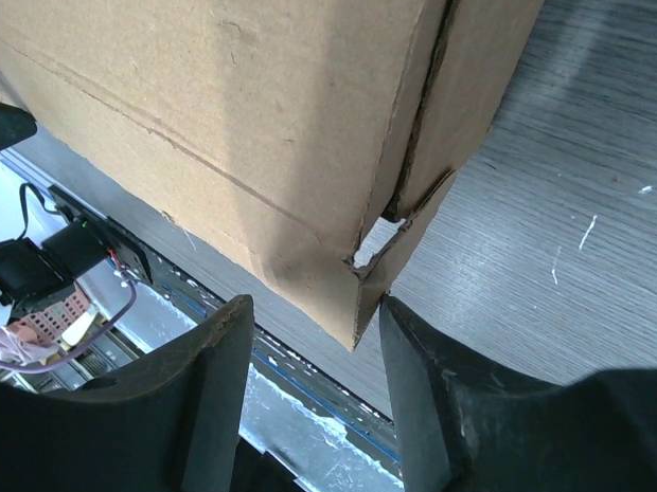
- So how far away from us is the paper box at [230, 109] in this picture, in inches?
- Around 3.8 inches
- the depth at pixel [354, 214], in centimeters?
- Around 9.2 centimeters
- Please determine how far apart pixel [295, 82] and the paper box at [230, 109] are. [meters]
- Around 0.024 meters
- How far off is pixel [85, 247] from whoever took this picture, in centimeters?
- Around 52.0 centimeters
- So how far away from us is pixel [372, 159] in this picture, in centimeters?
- Around 7.9 centimeters
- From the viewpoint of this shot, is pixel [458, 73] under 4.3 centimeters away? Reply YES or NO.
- NO
